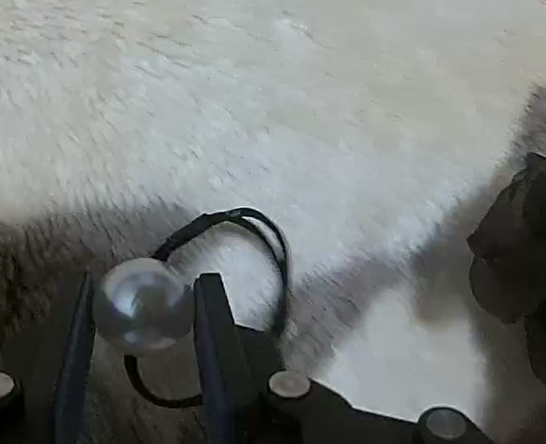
What is the depth value of pixel (309, 177)? No need to be exact. Spell it out.
One hundred fifty-seven millimetres.
How much distance separates the camera from pixel (489, 249)? No need to be exact. Spell it out.
One hundred thirty-four millimetres.
For pixel (432, 285) and pixel (138, 245), whose distance to the camera is larger?
Pixel (432, 285).
